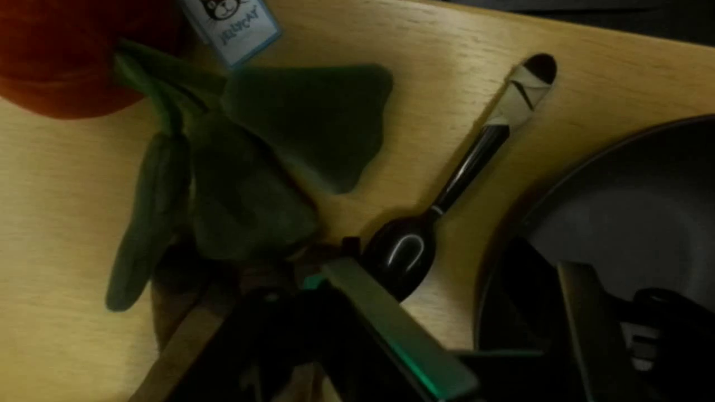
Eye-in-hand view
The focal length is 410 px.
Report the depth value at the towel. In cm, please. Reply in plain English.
I'd need a view that shows the towel, and this one doesn't.
